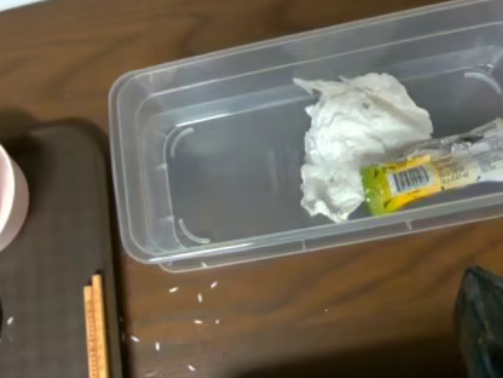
Operator: Suppose a robot must pull the white tissue, not push it, so it ends up further off-centre in the image. Which side of the white tissue should the gripper hold, left or right?
A. right
B. left
Robot: A
Operator: Select true or false: in the wrist camera view, the gripper is to the right of the white tissue.
A. false
B. true
Robot: A
